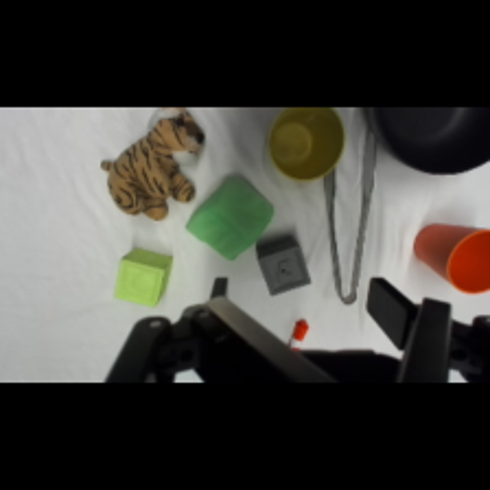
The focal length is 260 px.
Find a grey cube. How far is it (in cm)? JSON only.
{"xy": [283, 263], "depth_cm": 33.7}
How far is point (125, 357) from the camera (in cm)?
8.3
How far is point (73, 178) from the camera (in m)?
0.35
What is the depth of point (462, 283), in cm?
32.9
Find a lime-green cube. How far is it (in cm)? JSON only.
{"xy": [143, 276], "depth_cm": 33.7}
